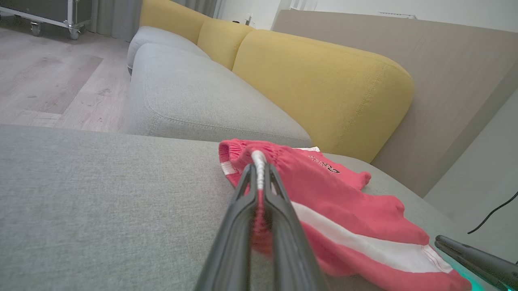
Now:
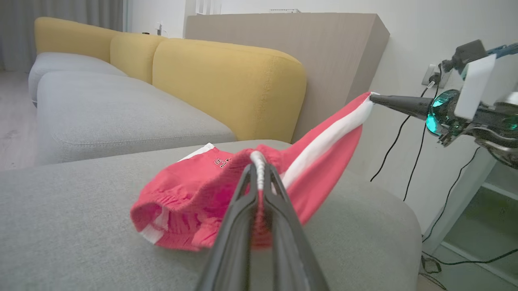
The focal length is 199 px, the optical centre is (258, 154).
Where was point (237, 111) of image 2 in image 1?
[322, 117]
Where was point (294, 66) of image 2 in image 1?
[404, 80]
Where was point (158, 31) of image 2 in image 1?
[247, 22]
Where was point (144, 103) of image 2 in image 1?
[230, 89]
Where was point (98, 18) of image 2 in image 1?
[195, 2]
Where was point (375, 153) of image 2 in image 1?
[474, 206]
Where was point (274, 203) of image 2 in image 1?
on the gripper
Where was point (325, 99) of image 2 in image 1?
[430, 126]
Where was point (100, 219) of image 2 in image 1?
[203, 239]
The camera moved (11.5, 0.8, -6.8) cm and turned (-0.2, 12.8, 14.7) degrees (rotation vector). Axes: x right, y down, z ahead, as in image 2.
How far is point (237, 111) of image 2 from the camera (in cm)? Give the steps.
Same point in image 1: (322, 117)
Lens distortion: small
Without the rotation = (322, 117) rotated by (0.2, -12.8, -14.7) degrees = (265, 109)
Disparity in x = 265 - 237 = 28 px
Pixels from centre = 265 - 258 = 7 px
Depth = (focal length × move right - pixels from centre × move ahead) / disparity = (199 × 11.5 - 7 × (-6.8)) / 28 = (2288.5 - (-47.6)) / 28 = 2336.1 / 28 = 83.4 cm
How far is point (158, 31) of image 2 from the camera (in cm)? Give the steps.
Same point in image 1: (247, 22)
Lens distortion: small
Without the rotation = (247, 22) rotated by (0.2, -12.8, -14.7) degrees = (165, 27)
Disparity in x = 165 - 158 = 7 px, too small to triangulate
Estimated depth ≈ 195.8 cm
